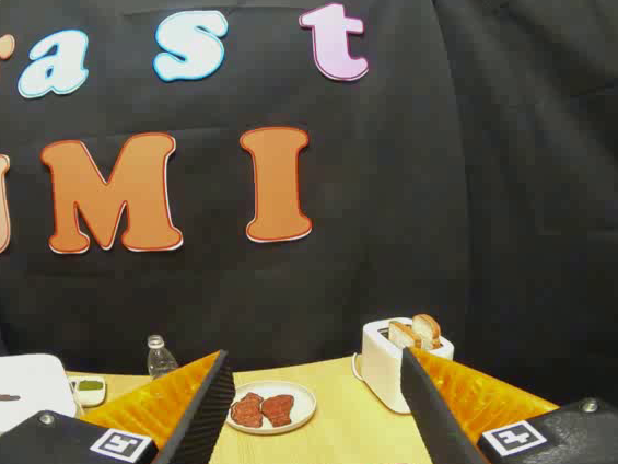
Q: What depth does the camera see the spot at pixel column 271, row 390 at?
A: Approx. 70.6 cm
Q: The spot at pixel column 138, row 382: how much farther than the spot at pixel column 278, row 415?
A: Approx. 13.6 cm
Q: What is the depth value of the spot at pixel column 216, row 39?
A: Approx. 75.6 cm
Q: Give me the depth of the spot at pixel column 44, row 231.
A: Approx. 71.3 cm
Q: Can you measure the spot at pixel column 44, row 231 to the spot at pixel column 216, row 39?
A: Approx. 72.1 cm
Q: Estimate the camera's range to the spot at pixel column 92, row 12.
A: Approx. 65.3 cm
Q: What depth would a depth sensor at the camera report for the spot at pixel column 112, row 139?
A: Approx. 72.4 cm
